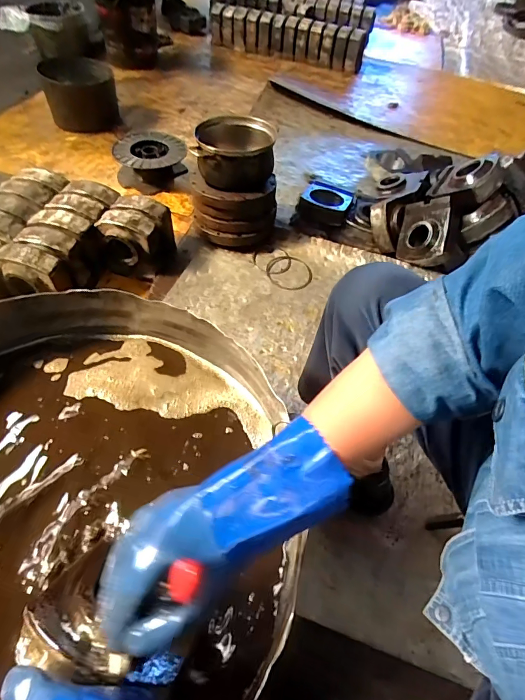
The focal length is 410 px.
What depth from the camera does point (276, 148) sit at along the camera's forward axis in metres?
1.663

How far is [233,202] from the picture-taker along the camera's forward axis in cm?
113.6

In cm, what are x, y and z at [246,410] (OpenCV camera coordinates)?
(-2.4, 9.3, 62.1)

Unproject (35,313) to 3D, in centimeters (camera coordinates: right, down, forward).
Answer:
(-34.5, -5.6, 61.4)

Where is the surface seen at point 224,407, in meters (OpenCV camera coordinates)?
(-0.058, 0.088, 0.620)

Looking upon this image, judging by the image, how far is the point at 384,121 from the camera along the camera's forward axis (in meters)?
1.970

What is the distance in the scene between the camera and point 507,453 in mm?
239

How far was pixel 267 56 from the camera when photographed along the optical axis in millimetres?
2269

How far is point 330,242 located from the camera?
1.280 meters

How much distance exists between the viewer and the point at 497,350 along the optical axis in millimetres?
272

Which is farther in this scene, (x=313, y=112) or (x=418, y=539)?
(x=313, y=112)

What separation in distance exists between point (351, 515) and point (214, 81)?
2081 mm

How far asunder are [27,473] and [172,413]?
0.666 feet

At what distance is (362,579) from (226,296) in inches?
29.89

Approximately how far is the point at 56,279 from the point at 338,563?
0.906 metres

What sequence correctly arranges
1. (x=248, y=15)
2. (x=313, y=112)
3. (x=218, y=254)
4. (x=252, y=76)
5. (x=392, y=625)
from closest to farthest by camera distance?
(x=392, y=625), (x=218, y=254), (x=313, y=112), (x=252, y=76), (x=248, y=15)

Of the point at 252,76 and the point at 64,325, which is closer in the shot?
the point at 64,325

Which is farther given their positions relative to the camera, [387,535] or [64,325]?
[387,535]

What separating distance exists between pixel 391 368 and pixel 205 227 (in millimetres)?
1016

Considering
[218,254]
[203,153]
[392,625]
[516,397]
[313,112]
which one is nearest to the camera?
[516,397]

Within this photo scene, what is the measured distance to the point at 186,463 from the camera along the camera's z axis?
563 mm

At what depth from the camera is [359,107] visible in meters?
2.019

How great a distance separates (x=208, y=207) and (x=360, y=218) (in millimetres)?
504
